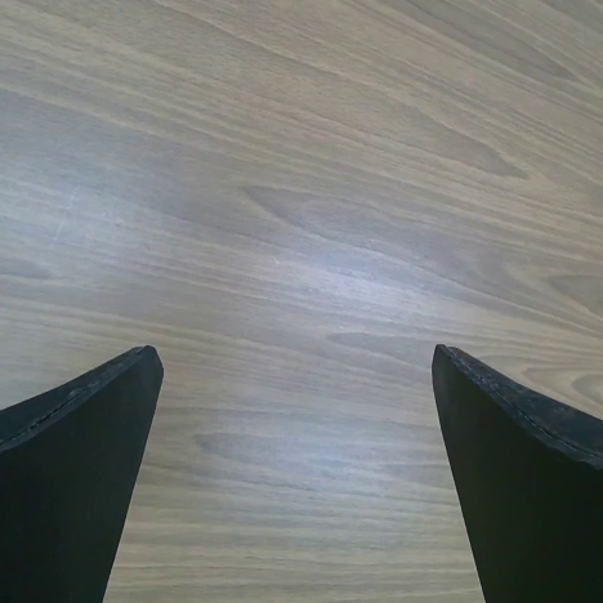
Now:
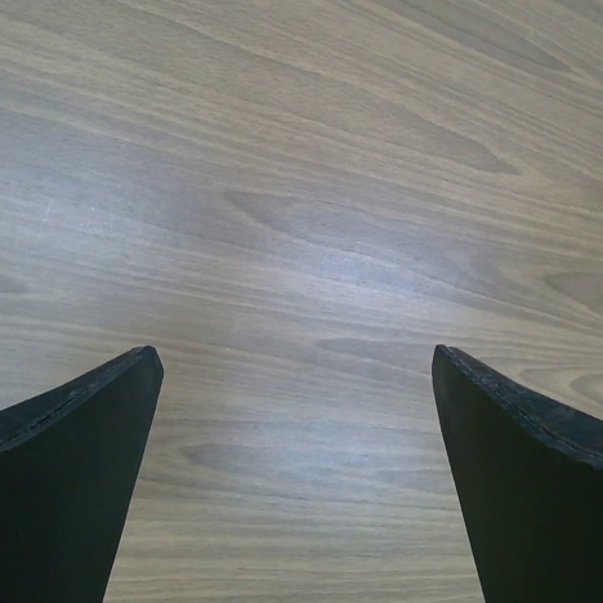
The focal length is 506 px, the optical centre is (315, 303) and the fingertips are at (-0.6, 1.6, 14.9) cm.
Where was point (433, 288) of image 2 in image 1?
[442, 286]
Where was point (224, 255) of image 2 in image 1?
[241, 248]
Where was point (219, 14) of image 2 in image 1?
[242, 14]
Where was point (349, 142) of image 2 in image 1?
[364, 141]
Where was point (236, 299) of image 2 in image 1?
[252, 291]
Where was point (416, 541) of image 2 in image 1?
[421, 535]
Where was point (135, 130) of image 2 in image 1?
[159, 123]
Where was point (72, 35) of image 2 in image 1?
[100, 29]
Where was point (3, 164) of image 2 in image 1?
[29, 152]
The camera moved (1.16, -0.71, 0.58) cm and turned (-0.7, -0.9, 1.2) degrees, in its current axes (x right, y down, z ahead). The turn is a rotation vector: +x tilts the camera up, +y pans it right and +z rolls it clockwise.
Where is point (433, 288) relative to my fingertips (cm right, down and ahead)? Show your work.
In image 1: (442, 286)
Lens distortion: small
With the camera's turn undone = (442, 286) rotated by (0.7, 0.9, -1.2) degrees = (450, 277)
Parallax in x = 450 - 433 = 17 px
Pixels from centre = 450 - 315 = 135 px
Depth = (focal length · move right - pixels from centre · move ahead) / parallax = (506 · 1.16 - 135 · 0.58) / 17 = (586.96 - 78.3) / 17 = 508.66 / 17 = 29.9 cm
Right of the camera = (x - centre x) · depth / focal length = (433 - 315) · 29.9 / 506 = 7.0 cm
Down from the camera = (y - centre y) · depth / focal length = (288 - 303) · 29.9 / 506 = -0.9 cm
Offset = (right, down, depth) - fingertips = (7.0, -0.9, 29.9) - (-0.6, 1.6, 14.9) = (7.6, -2.5, 15.0) cm
Between the fingers? no
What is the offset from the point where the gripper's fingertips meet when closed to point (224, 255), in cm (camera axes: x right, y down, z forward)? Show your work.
In image 1: (241, 248)
Lens distortion: small
With the camera's turn undone = (241, 248) rotated by (0.7, 0.9, -1.2) degrees = (248, 243)
Parallax in x = 248 - 224 = 24 px
Pixels from centre = 248 - 315 = -67 px
Depth = (focal length · move right - pixels from centre · move ahead) / parallax = (506 · 1.16 - (-67) · 0.58) / 24 = (586.96 - (-38.86)) / 24 = 625.82 / 24 = 26.1 cm
Right of the camera = (x - centre x) · depth / focal length = (224 - 315) · 26.1 / 506 = -4.7 cm
Down from the camera = (y - centre y) · depth / focal length = (255 - 303) · 26.1 / 506 = -2.5 cm
Offset = (right, down, depth) - fingertips = (-4.7, -2.5, 26.1) - (-0.6, 1.6, 14.9) = (-4.1, -4.1, 11.2) cm
Between the fingers? no
